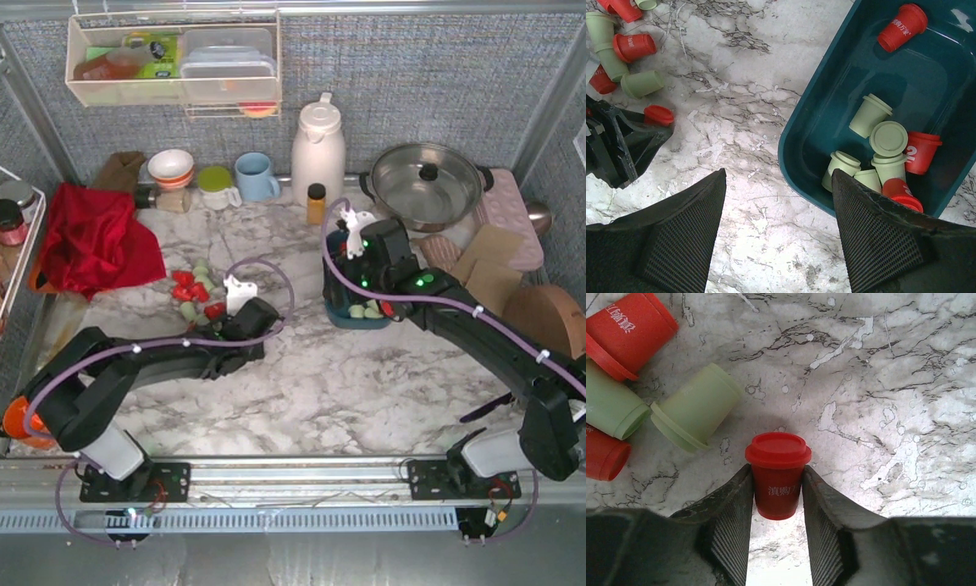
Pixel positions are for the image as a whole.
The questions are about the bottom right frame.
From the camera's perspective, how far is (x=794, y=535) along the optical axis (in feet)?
0.524

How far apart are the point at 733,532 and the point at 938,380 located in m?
0.150

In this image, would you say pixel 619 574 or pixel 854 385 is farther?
pixel 854 385

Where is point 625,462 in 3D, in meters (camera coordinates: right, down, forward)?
(-0.098, 0.014, 0.149)

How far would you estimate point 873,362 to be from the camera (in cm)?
14.6

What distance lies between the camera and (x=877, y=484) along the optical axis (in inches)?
6.17

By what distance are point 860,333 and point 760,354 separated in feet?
0.204

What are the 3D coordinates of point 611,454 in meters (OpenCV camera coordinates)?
(-0.092, 0.008, 0.128)

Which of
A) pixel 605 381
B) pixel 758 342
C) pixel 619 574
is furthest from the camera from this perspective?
pixel 758 342

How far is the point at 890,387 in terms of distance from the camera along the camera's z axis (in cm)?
14.8

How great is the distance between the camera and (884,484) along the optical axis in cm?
15.7

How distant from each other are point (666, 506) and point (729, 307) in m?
0.130

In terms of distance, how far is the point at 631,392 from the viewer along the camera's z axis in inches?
5.13

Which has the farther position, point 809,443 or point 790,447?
point 809,443

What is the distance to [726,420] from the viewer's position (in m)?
0.148

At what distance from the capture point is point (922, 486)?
15.8 cm

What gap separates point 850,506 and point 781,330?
109 millimetres
